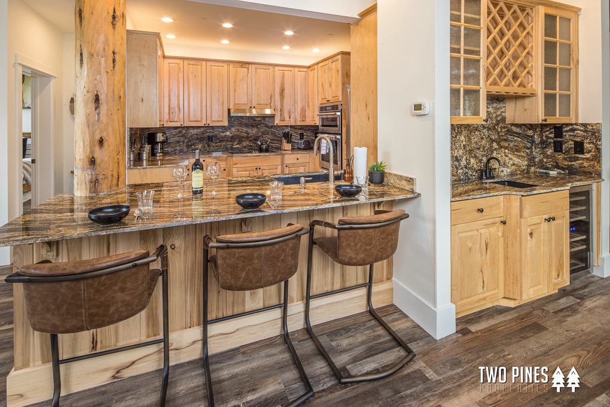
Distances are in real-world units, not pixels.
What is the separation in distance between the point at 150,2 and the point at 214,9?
0.67 m

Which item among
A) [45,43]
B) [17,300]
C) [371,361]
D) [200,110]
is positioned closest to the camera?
[17,300]

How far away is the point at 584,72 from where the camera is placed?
3277 millimetres

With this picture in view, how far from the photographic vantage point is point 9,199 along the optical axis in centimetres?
353

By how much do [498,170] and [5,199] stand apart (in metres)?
4.87

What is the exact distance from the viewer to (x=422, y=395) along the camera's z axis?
1862mm

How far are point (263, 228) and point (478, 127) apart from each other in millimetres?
2402

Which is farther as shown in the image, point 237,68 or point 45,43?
point 237,68

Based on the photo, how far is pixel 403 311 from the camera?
273 centimetres

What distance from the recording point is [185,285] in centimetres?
219

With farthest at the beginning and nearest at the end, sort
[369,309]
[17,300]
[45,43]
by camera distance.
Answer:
[45,43] > [369,309] > [17,300]

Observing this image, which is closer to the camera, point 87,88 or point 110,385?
point 110,385

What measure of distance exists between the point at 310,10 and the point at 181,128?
3.36m

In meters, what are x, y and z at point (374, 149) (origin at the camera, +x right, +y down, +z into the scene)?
(0.71, -0.55, 3.62)

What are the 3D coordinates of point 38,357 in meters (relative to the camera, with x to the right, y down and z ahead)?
(-1.41, 0.81, 1.87)

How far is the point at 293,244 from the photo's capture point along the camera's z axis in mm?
1931

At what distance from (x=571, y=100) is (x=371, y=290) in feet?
8.84

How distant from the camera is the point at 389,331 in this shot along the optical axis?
2.40 metres

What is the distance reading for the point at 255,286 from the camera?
186 centimetres

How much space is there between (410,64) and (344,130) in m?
2.53

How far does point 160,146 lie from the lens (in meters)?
5.67

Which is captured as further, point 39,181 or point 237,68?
point 237,68

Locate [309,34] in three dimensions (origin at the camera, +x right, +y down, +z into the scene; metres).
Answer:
(0.06, -2.38, 4.98)
